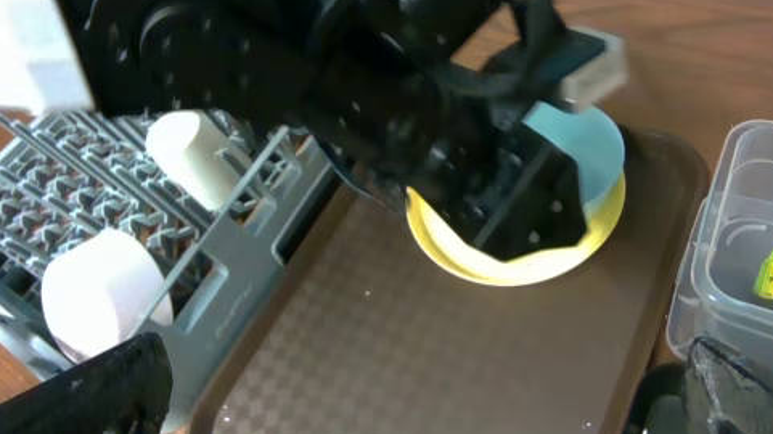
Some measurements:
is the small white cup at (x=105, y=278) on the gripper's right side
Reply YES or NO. NO
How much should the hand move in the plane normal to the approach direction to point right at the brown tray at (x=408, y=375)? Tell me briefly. Shift 1.0 cm left and 22.1 cm down.
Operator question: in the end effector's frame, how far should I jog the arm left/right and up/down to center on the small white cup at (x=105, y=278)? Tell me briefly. Shift 24.3 cm left and 15.5 cm down.
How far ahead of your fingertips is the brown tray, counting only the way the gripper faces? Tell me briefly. About 23.1 cm, forward only.
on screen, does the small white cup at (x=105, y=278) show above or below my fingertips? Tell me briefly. In the photo, the small white cup at (x=105, y=278) is above the fingertips.
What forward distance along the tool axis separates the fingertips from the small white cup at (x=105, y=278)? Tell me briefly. Estimated 26.0 cm.
